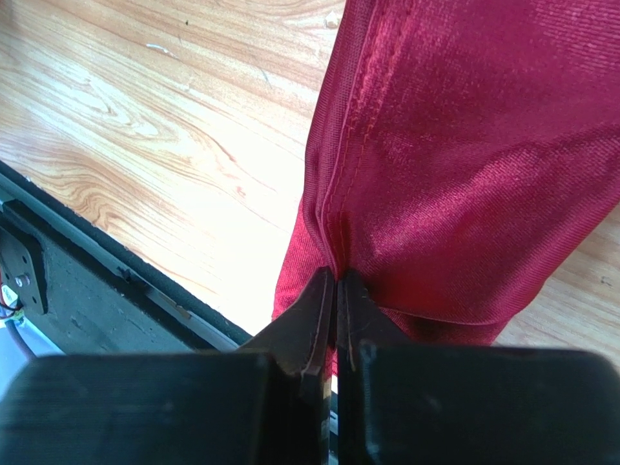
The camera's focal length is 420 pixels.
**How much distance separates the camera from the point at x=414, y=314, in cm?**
13.5 centimetres

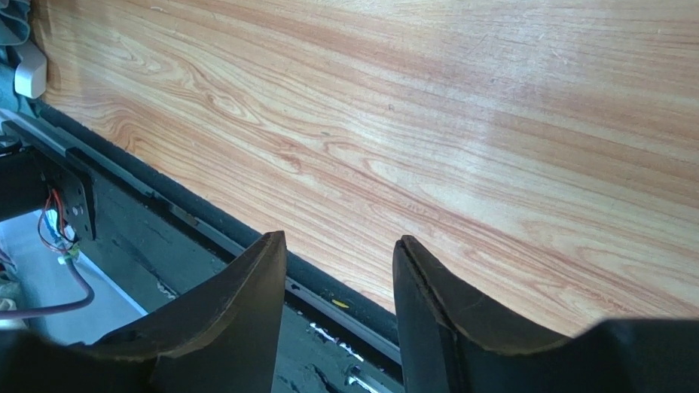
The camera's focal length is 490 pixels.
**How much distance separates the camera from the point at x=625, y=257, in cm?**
16.6 centimetres

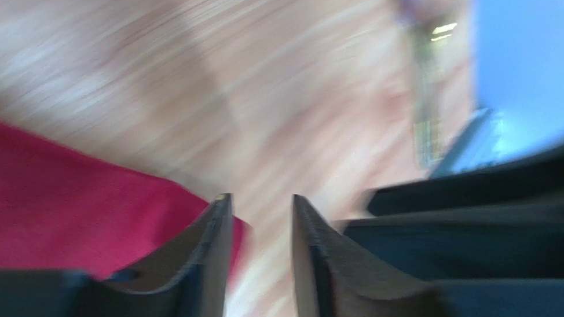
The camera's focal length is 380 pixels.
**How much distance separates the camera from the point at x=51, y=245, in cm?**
14.1 centimetres

